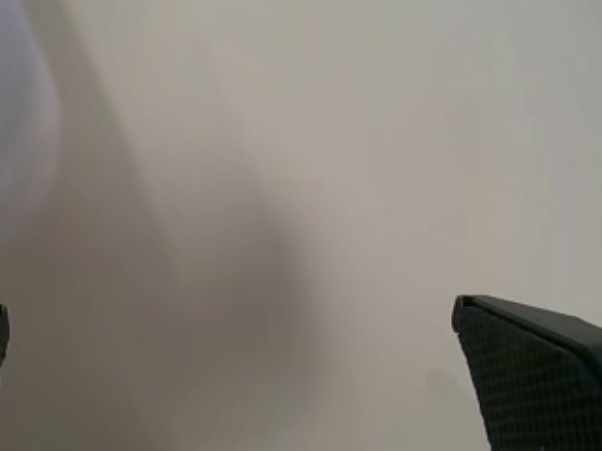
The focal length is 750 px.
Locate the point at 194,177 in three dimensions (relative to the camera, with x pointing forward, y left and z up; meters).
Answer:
(0.136, 0.019, 0.009)

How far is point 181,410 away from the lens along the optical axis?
115 mm

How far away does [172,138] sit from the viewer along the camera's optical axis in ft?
0.452

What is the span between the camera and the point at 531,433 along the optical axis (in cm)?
8.6

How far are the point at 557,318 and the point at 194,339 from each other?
0.056 meters

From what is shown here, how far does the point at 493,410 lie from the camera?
0.096m

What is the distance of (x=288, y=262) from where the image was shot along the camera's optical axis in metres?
0.138

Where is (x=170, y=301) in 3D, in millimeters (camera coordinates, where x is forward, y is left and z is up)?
(122, 22, -13)

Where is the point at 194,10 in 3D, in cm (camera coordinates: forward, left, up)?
(15.4, 2.2, 4.4)

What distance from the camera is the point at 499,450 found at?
0.094 metres

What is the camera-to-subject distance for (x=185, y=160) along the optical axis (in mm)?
137

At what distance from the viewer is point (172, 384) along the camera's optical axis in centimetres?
11.6

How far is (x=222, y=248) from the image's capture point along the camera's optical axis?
13.3cm
